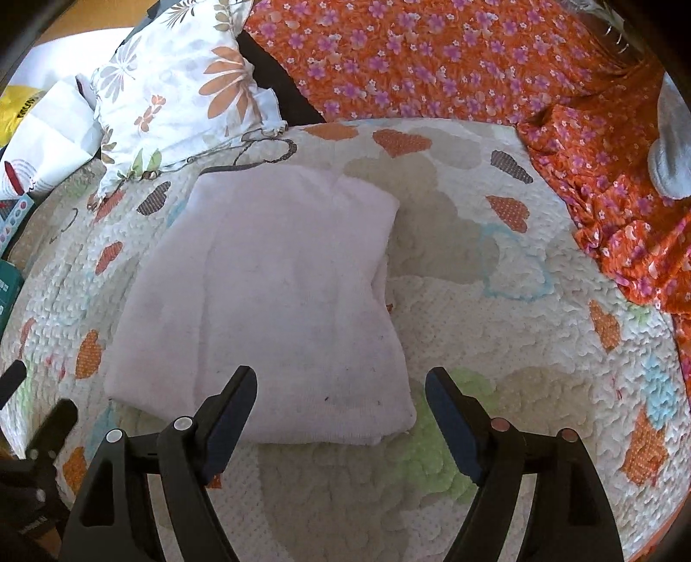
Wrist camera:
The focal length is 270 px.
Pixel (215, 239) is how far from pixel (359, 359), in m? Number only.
0.153

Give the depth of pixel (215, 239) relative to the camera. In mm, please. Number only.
201

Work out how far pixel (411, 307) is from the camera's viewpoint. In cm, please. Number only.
20.4

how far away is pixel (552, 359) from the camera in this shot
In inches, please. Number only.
6.6

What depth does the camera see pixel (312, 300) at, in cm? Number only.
16.4

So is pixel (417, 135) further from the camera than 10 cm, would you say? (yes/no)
yes

